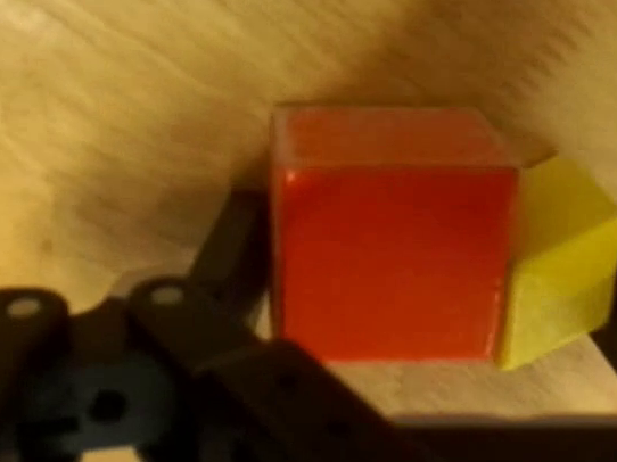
Operator: Using depth, how far is the red block at column 399, row 263 from the yellow block at column 565, row 269? No need to be exact.
Robot: approximately 3 centimetres
Operator: Estimate depth: the yellow block at column 565, row 269. No need to be exact.
Robot: approximately 14 centimetres
Operator: Does the red block at column 399, row 263 measure less than 2 centimetres from side to side? True or false?
Robot: false
